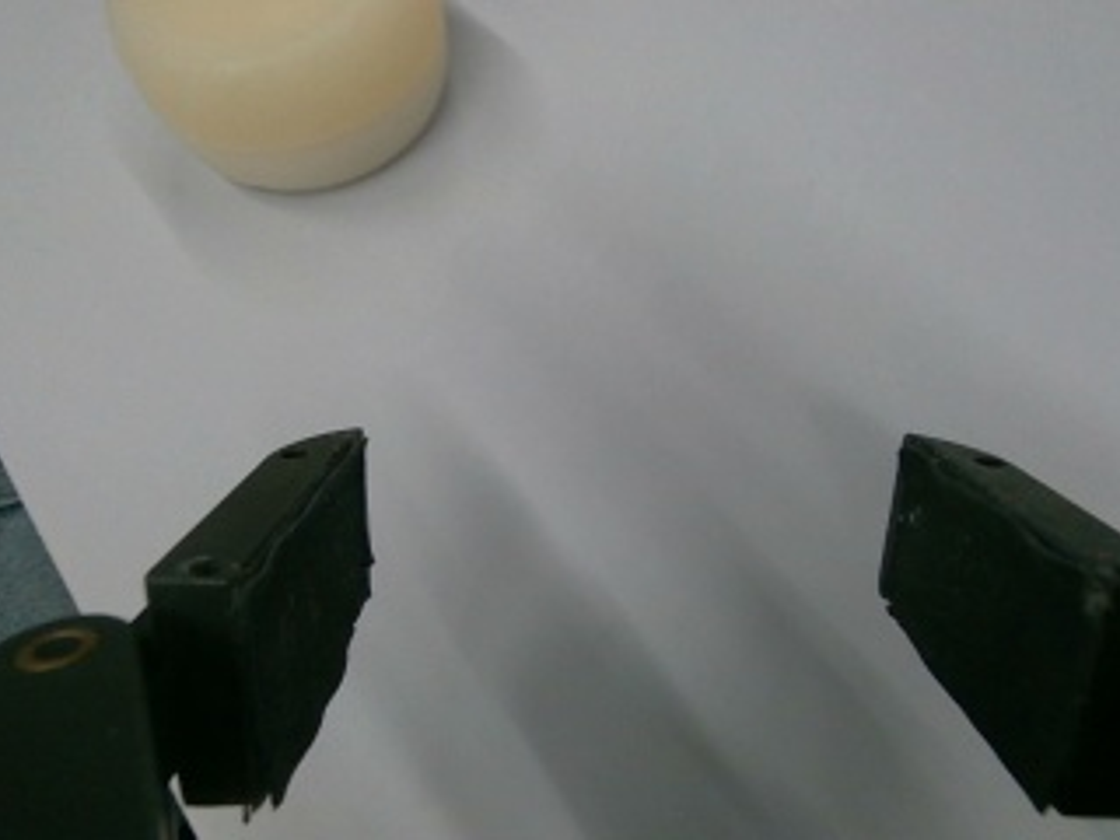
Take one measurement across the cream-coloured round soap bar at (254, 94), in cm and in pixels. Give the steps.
Actual size ≈ 5.7 cm
Edge pixels: (145, 94), (439, 94)
Size in the image = 439 − 145 = 294 px
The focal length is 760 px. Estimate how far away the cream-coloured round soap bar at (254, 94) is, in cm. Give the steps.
Distance = focal length × actual size ÷ size in the image = 760 × 5.7 ÷ 294 = 14.7 cm
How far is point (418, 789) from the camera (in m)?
0.123
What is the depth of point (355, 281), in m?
0.158
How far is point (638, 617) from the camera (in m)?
0.129
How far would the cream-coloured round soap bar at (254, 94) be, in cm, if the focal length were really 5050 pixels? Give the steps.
Distance = focal length × actual size ÷ size in the image = 5050 × 5.7 ÷ 294 = 97.9 cm
